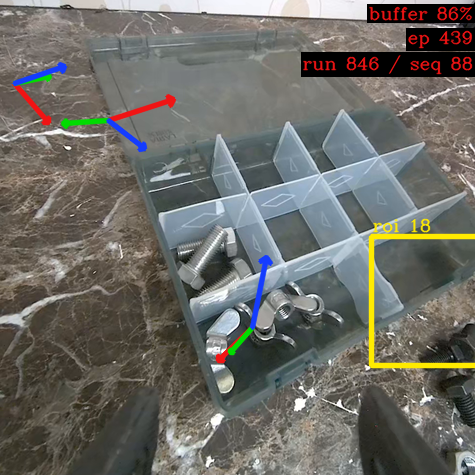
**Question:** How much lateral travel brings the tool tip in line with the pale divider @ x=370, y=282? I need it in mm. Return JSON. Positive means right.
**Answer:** {"right_mm": 94}

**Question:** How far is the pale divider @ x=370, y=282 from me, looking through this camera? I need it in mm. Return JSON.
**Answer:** {"estimate_mm": 272}

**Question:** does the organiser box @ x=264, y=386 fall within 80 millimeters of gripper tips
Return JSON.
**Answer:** {"estimate": false}

